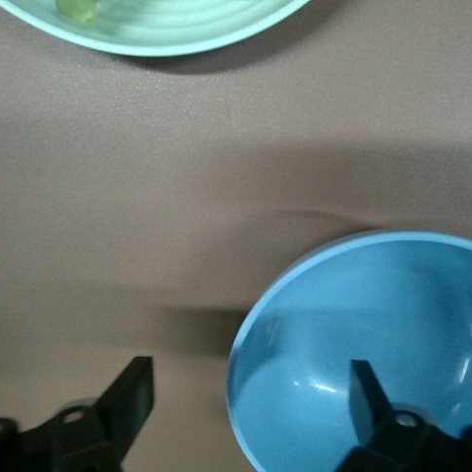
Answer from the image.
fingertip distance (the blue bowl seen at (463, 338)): 109 millimetres
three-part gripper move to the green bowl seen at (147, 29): left 42 millimetres, up 149 millimetres and forward 4 millimetres
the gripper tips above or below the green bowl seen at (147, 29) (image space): below
